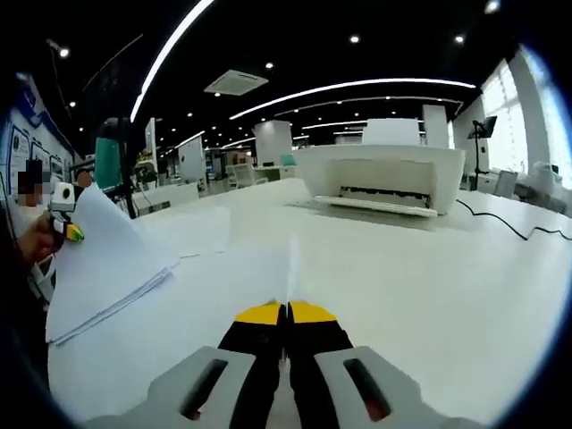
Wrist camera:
<question>Who is nearer to the camera, point [195, 191] or point [283, 195]?
(A) point [283, 195] (B) point [195, 191]</question>
<answer>(A) point [283, 195]</answer>
<question>How far away from the viewer does point [412, 239] sit?
(A) 24.4 cm (B) 114.8 cm (C) 249.0 cm (D) 52.9 cm</question>
<answer>(A) 24.4 cm</answer>
<question>From where this photo was taken, how far away is point [198, 345]?
(A) 20.6 cm (B) 10.8 cm</question>
<answer>(B) 10.8 cm</answer>
<question>Determine whether point [303, 258] or point [188, 166] is closer to the camera.
(A) point [303, 258] (B) point [188, 166]</question>
<answer>(A) point [303, 258]</answer>
<question>How distant is point [195, 191] from point [283, 195]?
(A) 87.8 cm (B) 170.0 cm (C) 45.3 cm (D) 329.5 cm</question>
<answer>(B) 170.0 cm</answer>
<question>Estimate the camera's range to point [155, 273].
(A) 4.4 cm (B) 44.4 cm (C) 20.5 cm (D) 9.5 cm</question>
<answer>(C) 20.5 cm</answer>
<question>Point [188, 166] from point [155, 273], distance?
(A) 285.6 cm (B) 162.6 cm</question>
<answer>(A) 285.6 cm</answer>
